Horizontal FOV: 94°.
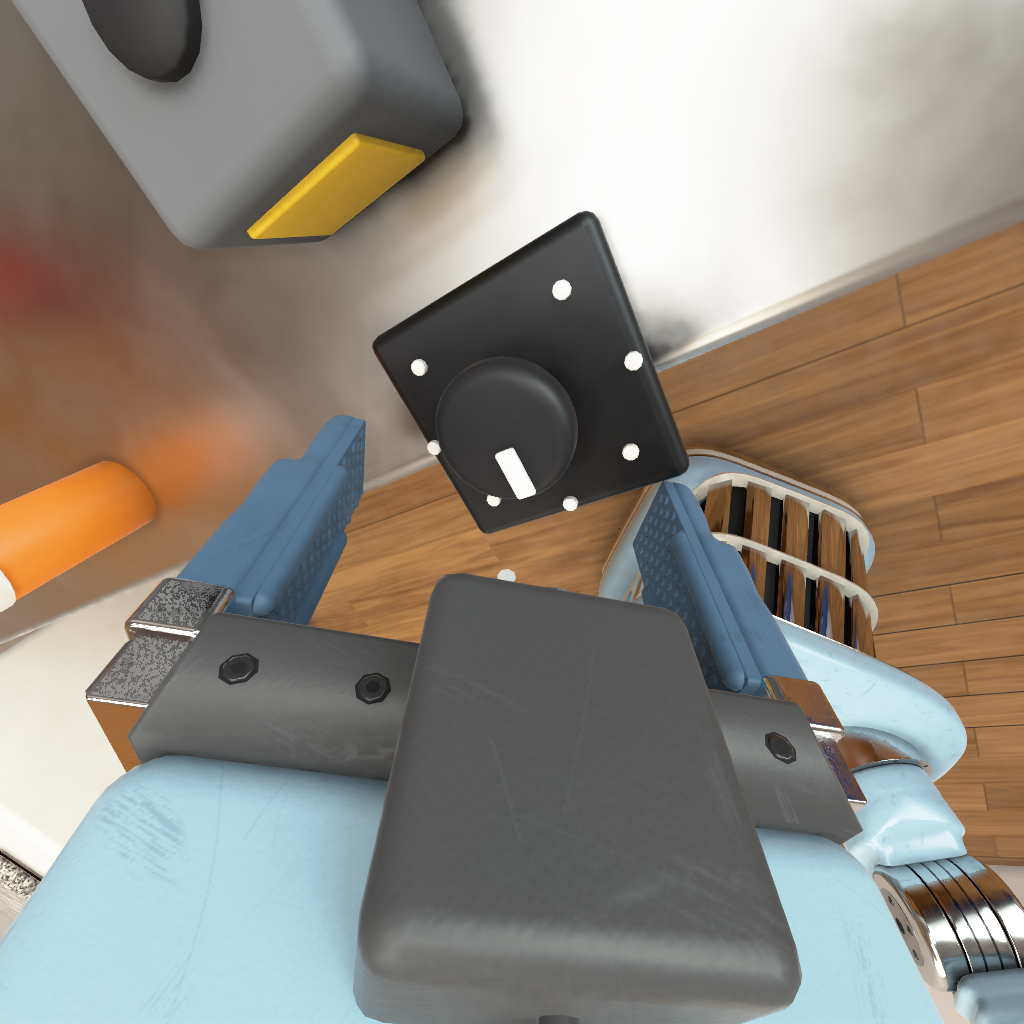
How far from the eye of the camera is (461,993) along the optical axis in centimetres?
3.1

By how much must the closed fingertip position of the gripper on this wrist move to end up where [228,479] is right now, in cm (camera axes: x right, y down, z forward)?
(-12.9, -0.6, 6.0)

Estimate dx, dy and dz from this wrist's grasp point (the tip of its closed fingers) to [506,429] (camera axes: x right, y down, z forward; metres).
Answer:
(-0.001, -0.013, -0.031)

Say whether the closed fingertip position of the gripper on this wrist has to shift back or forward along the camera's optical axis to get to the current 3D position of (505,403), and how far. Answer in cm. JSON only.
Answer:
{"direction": "back", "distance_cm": 3.5}

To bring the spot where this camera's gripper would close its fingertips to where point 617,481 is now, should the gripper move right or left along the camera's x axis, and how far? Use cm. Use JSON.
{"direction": "right", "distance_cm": 3.5}

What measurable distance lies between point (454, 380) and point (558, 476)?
38 millimetres

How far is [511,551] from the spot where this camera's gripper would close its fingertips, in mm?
1204

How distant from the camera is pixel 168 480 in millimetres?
230

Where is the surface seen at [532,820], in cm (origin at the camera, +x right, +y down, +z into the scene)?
(0.2, 2.4, 3.6)

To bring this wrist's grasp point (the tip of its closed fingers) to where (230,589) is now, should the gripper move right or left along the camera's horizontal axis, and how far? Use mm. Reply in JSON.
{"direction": "left", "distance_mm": 49}

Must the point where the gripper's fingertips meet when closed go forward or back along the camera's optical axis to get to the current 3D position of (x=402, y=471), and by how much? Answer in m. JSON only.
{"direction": "forward", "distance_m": 0.031}

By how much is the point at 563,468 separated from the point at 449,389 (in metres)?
0.037

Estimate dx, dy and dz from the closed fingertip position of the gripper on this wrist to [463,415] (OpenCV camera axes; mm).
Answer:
(-12, -18, -30)

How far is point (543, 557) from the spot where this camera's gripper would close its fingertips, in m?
1.188

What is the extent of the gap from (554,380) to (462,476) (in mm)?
38

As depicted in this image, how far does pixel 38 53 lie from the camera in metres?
0.145

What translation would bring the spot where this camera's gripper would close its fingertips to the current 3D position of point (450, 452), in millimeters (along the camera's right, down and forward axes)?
(-17, -8, -23)

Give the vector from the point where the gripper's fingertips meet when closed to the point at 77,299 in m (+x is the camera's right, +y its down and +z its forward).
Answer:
(-0.172, -0.076, 0.031)

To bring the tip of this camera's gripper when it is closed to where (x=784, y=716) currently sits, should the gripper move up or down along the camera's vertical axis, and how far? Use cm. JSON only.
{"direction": "down", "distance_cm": 4.1}

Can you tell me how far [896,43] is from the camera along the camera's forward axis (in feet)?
0.318
